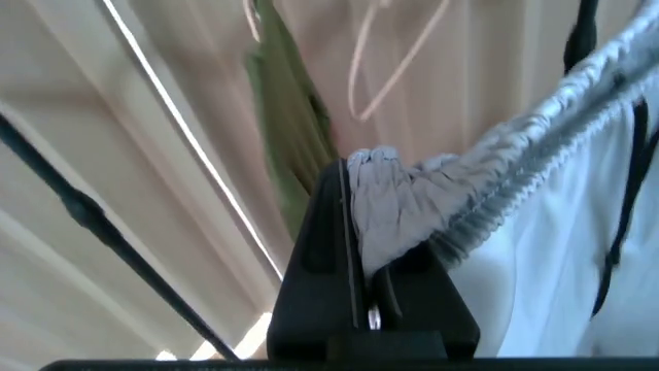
Q: Tell me the distance between the camera and point (222, 194). (Unit: mm) Roughly is fine. Leave out the unit.
A: 788
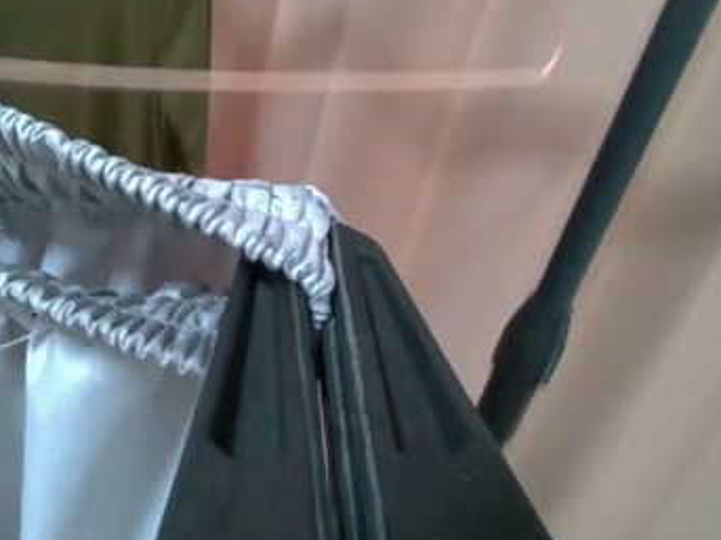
Q: Tell me the distance between the camera and point (377, 114). (Unit: mm) Roughly is fine. Leave out the unit.
A: 613
